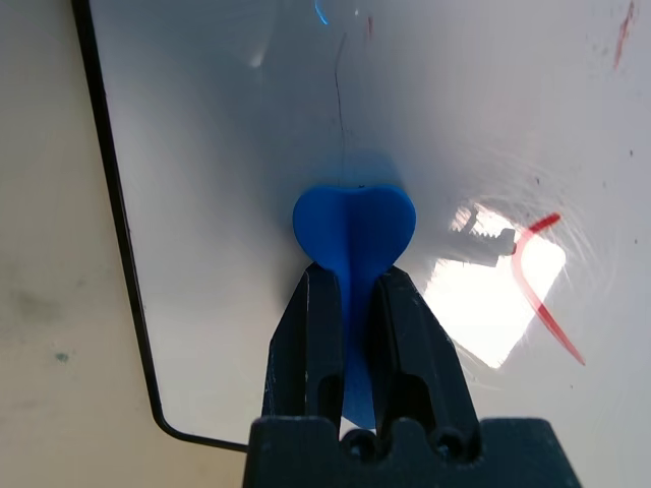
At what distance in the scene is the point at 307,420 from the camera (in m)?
0.062

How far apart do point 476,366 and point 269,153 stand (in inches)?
4.22

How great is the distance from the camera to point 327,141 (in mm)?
120

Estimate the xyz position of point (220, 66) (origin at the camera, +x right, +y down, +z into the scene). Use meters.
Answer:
(-0.028, -0.050, 0.114)

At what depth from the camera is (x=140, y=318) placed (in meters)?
0.154

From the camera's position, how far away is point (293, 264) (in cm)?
14.0

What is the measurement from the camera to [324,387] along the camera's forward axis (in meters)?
0.079

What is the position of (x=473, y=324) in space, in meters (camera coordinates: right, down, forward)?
(0.054, 0.029, 0.141)

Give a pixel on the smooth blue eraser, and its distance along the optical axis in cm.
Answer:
(353, 232), 11.1 cm

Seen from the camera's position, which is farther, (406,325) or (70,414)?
(70,414)

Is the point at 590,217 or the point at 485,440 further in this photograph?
the point at 590,217

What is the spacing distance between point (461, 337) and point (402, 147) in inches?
2.84

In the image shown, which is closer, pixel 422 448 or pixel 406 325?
pixel 422 448

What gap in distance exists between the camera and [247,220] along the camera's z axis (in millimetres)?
134

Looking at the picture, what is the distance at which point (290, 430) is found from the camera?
61mm

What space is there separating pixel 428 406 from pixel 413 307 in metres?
0.026

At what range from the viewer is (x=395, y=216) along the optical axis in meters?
0.109

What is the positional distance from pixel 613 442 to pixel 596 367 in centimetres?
3.9
